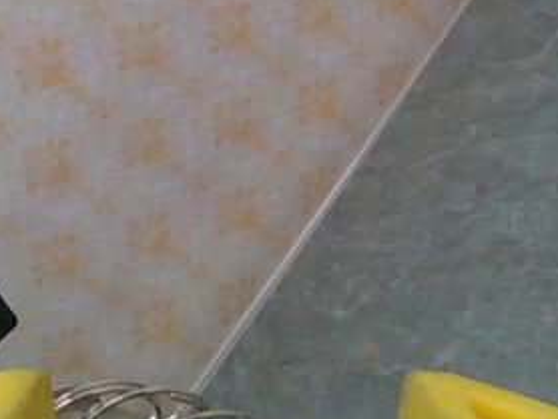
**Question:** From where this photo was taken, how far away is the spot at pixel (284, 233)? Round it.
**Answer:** It's roughly 85 cm from the lens.

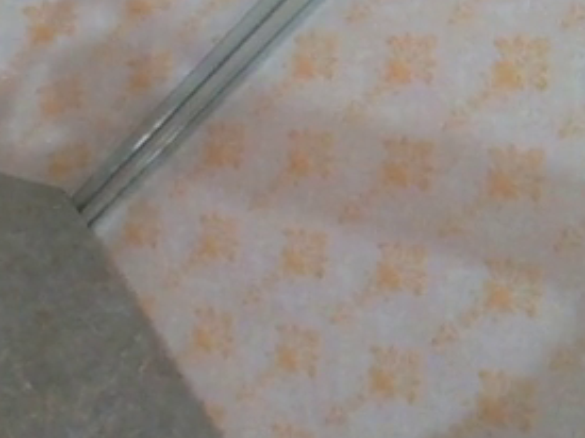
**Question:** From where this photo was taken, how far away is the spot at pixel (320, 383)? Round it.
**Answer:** It's roughly 78 cm from the lens.

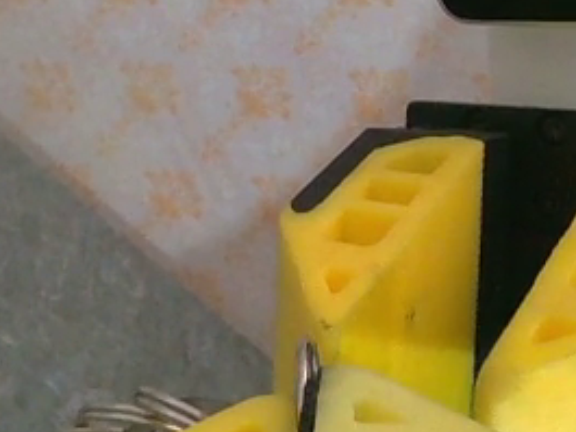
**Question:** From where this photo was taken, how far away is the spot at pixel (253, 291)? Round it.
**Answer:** It's roughly 76 cm from the lens.

